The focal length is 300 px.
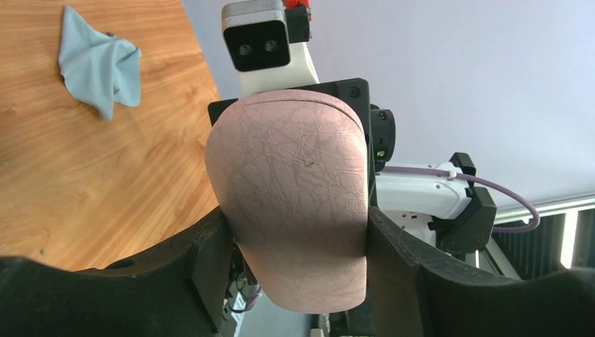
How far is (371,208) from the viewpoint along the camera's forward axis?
13.8 centimetres

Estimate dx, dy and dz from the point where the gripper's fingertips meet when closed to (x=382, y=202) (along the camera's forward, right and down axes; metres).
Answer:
(0.225, 0.099, 0.020)

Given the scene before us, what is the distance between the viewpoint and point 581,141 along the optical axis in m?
0.69

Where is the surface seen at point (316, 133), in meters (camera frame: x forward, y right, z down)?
(0.098, 0.004, -0.012)

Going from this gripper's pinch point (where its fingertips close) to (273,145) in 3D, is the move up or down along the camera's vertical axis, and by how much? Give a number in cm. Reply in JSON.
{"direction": "up", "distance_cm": 2.7}

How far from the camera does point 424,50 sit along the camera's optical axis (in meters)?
0.63

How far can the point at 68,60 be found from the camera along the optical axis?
0.30 metres

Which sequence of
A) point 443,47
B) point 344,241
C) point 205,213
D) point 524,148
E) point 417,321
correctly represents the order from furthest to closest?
point 524,148 → point 443,47 → point 205,213 → point 344,241 → point 417,321

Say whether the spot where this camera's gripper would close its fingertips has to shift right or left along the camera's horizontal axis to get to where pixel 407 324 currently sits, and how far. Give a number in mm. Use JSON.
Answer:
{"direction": "right", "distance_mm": 31}

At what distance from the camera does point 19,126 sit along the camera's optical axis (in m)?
0.25

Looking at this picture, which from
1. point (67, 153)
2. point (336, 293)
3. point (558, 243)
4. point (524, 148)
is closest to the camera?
point (336, 293)

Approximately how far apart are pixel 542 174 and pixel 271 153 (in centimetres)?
87.5

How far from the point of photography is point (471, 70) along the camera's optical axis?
2.093 feet

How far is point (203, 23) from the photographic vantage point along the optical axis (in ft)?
2.03

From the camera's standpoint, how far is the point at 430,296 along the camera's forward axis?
0.07 meters

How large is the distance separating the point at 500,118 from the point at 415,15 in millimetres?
306

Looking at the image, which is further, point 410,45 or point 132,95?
point 410,45

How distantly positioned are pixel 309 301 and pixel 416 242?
8.1 centimetres

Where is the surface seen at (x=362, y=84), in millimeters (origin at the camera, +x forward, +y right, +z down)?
(205, 40, -59)

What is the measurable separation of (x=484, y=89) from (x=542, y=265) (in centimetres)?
395.1

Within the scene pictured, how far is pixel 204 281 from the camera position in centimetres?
9.5

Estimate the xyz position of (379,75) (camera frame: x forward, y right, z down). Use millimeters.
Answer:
(662, 169, -210)

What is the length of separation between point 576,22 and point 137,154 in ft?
2.64

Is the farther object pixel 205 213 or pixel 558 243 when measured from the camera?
pixel 558 243

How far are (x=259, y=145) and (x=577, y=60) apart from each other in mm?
794

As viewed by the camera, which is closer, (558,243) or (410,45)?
(410,45)

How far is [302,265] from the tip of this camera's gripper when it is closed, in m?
0.03
